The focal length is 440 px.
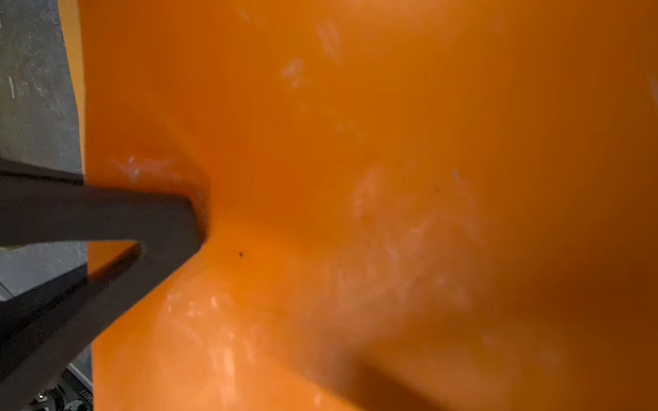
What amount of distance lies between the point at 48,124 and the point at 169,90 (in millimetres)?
308

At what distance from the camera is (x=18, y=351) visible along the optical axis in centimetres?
10.4

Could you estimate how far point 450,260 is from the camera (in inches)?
3.52

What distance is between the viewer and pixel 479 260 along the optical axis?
8.7 cm

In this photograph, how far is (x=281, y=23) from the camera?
0.092m

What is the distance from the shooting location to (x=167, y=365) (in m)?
0.134

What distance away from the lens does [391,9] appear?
0.082 m

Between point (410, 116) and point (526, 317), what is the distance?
1.70 inches

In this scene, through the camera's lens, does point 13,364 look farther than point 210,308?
No

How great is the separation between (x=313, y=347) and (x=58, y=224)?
65mm

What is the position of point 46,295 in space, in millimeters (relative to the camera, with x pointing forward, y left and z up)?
(120, 78, -23)

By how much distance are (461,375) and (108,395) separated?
11.3cm

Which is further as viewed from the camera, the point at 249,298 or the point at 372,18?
the point at 249,298

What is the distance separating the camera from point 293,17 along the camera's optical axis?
0.091 metres

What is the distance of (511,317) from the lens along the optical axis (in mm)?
87

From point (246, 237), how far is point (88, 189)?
0.038 m

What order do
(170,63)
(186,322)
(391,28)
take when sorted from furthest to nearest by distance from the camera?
1. (186,322)
2. (170,63)
3. (391,28)

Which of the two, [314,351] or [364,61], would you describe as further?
[314,351]

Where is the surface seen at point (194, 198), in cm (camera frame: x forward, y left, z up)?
(11.7, 3.6, 0.1)

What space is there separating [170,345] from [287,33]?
93mm

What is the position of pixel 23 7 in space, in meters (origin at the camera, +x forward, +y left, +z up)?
(0.343, 0.233, 0.140)

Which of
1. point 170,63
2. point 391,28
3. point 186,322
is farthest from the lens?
point 186,322

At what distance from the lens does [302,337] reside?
0.360ft
